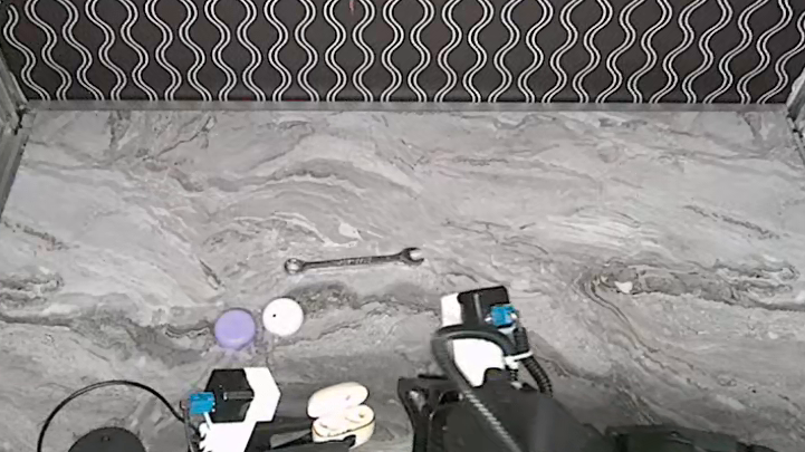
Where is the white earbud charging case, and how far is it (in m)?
(276, 309), 1.004 m
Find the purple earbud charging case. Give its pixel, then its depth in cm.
(236, 328), 98.2 cm
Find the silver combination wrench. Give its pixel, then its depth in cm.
(409, 255), 106.1 cm
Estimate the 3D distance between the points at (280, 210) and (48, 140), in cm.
36.1
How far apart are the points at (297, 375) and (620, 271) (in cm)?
42.7
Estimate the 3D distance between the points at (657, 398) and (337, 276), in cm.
40.1
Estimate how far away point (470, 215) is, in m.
1.109
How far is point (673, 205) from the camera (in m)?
1.124
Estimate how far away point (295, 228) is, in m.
1.094
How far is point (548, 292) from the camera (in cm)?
103.8
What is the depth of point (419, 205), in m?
1.115
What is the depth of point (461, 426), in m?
0.512
